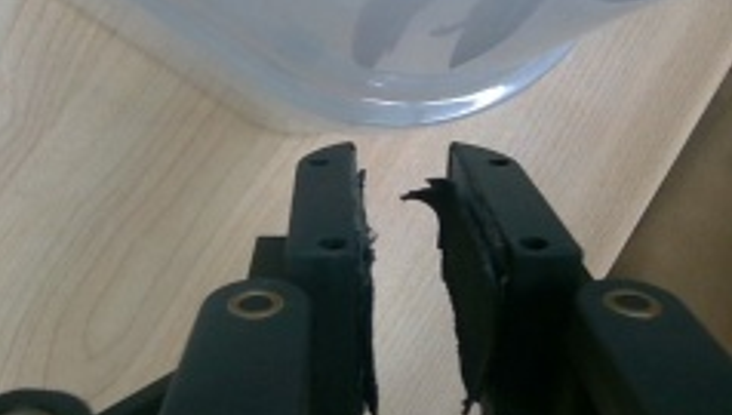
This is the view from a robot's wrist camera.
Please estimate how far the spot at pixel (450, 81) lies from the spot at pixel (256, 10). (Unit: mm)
About 64 millimetres, straight-line.
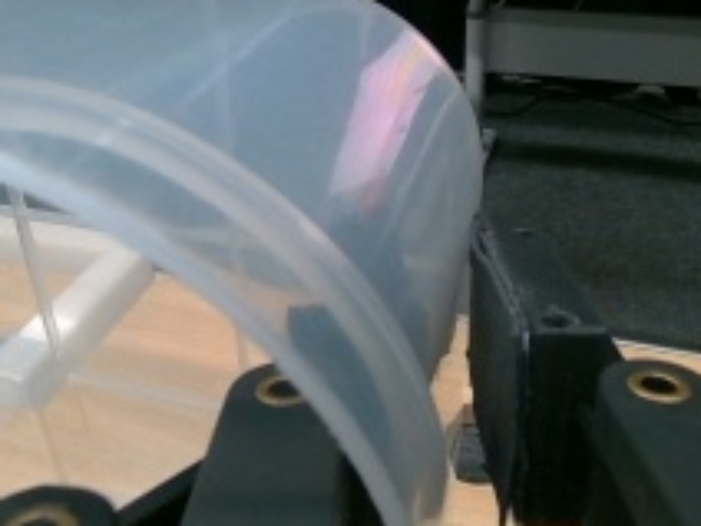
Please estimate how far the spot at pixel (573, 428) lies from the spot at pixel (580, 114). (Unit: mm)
About 1987 millimetres, straight-line.
